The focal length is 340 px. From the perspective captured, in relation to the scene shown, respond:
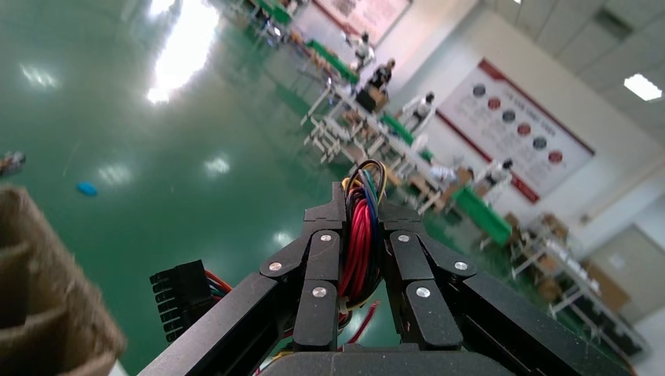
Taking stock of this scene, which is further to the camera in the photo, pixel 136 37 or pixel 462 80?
pixel 462 80

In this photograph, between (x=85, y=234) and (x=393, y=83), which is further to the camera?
(x=393, y=83)

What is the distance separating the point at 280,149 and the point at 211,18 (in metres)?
3.25

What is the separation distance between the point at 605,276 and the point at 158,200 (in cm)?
657.7

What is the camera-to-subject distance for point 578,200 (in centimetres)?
618.7

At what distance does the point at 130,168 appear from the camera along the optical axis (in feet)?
6.63

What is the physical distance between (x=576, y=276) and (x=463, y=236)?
1.67 m

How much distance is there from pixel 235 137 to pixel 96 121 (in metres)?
1.24

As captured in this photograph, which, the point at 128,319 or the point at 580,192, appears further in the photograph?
the point at 580,192

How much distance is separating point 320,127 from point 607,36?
4.63 metres

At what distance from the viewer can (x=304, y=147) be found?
4234mm

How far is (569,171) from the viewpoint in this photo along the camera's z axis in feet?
20.46

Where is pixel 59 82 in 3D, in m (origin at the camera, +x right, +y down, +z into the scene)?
(-1.721, -0.683, 2.119)

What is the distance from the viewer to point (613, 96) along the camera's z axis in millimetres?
5982

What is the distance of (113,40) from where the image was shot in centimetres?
293.2

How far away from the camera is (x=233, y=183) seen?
2.63 metres

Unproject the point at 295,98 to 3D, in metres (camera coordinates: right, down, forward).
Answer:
(-0.634, -1.499, 5.486)

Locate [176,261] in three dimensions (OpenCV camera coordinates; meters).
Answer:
(-0.824, 0.364, 1.777)

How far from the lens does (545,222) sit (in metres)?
5.95

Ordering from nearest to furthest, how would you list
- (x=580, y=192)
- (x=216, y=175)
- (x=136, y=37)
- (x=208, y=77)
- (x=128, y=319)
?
1. (x=128, y=319)
2. (x=216, y=175)
3. (x=136, y=37)
4. (x=208, y=77)
5. (x=580, y=192)

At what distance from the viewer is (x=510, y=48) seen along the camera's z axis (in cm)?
644.6

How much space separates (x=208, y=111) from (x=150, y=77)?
1.753 ft

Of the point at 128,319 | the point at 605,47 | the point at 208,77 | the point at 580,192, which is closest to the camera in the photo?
the point at 128,319
